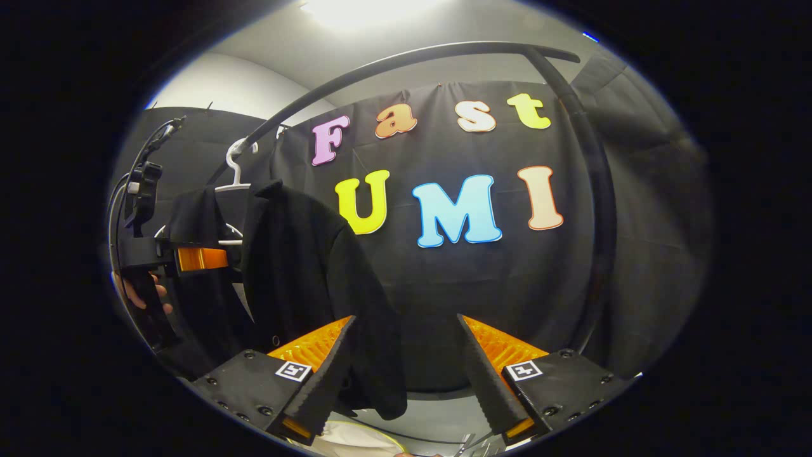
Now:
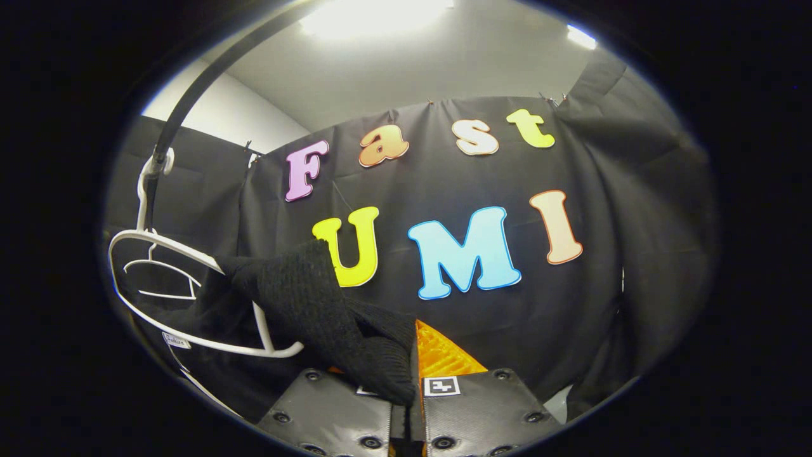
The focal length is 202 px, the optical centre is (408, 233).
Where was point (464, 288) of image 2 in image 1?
[454, 239]
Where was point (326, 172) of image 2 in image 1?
[347, 142]
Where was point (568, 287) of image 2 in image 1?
[547, 252]
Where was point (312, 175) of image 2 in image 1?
[335, 144]
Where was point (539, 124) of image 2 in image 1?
[538, 108]
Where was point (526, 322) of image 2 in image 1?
[504, 275]
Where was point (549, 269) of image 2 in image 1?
[530, 232]
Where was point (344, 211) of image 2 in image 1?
[362, 173]
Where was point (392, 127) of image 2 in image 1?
[403, 106]
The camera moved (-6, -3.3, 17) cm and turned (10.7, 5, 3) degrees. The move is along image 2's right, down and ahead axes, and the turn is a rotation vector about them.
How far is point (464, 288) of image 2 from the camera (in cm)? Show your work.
Same point in image 1: (454, 239)
Lens distortion: too large to triangulate
Estimated depth ≈ 58.3 cm
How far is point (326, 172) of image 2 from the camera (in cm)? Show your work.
Same point in image 1: (347, 142)
Lens distortion: too large to triangulate
Estimated depth ≈ 83.6 cm
